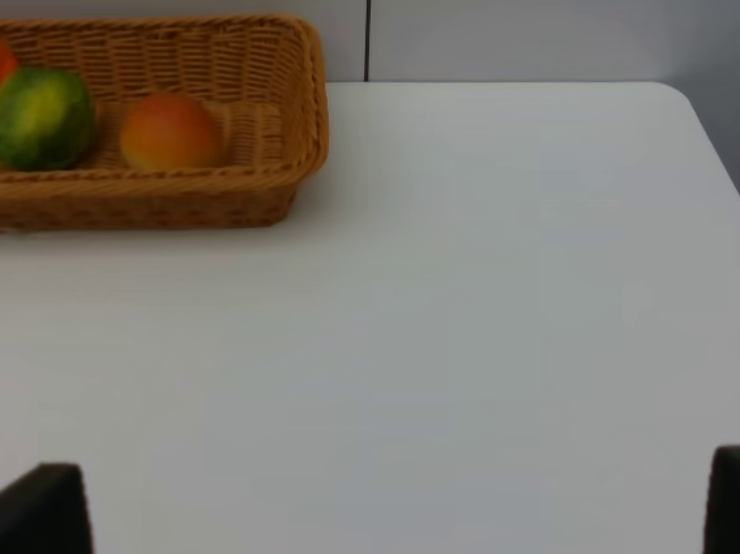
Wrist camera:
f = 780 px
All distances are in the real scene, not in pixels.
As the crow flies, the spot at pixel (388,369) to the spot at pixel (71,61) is 35 cm.
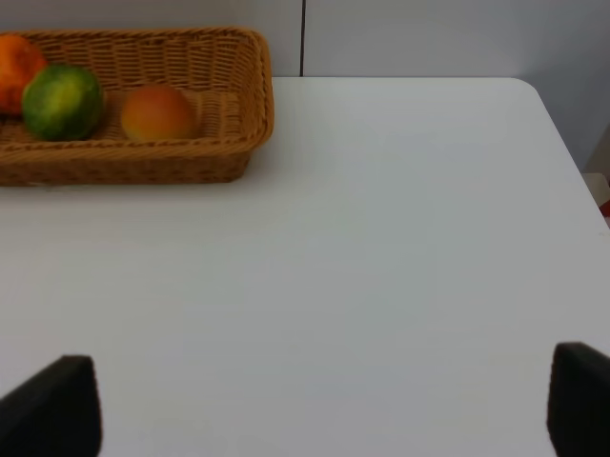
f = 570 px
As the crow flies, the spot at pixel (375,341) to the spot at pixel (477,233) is 15 cm.
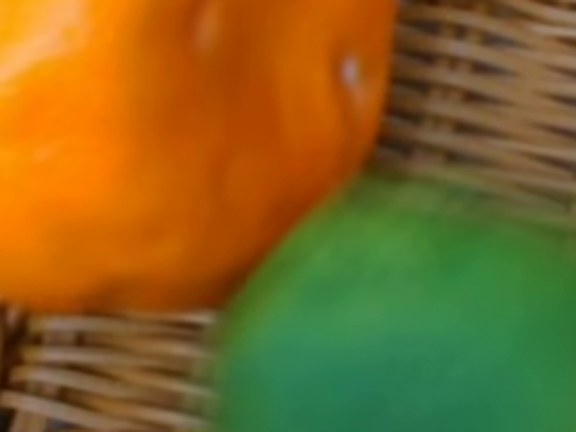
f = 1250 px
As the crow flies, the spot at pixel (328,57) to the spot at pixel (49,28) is 4 cm.
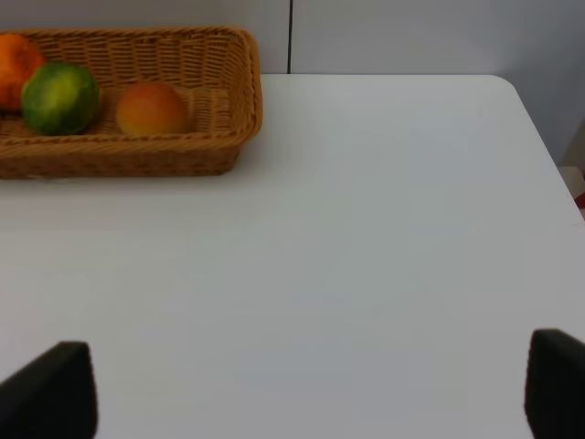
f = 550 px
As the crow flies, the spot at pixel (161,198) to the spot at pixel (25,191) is 13 cm.
